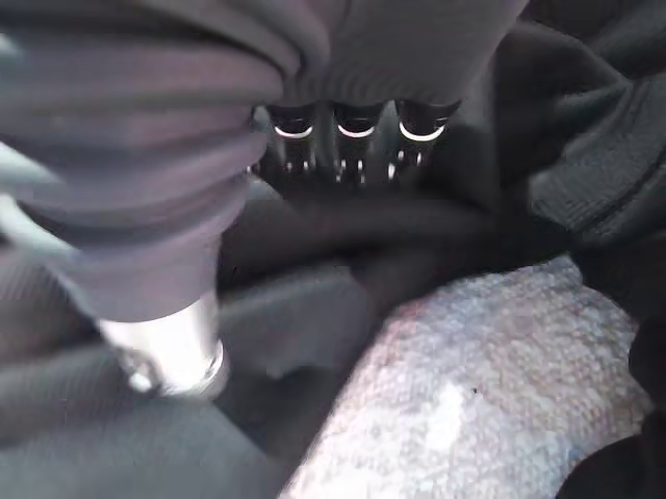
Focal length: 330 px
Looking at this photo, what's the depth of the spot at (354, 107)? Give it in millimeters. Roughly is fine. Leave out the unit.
91
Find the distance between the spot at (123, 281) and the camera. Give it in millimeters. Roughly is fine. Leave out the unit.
66
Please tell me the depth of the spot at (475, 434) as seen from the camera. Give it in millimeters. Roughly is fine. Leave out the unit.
109
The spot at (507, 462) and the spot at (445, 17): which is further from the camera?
spot at (507, 462)
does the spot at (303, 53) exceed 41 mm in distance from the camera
yes
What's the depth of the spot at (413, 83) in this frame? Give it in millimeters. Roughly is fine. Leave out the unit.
74
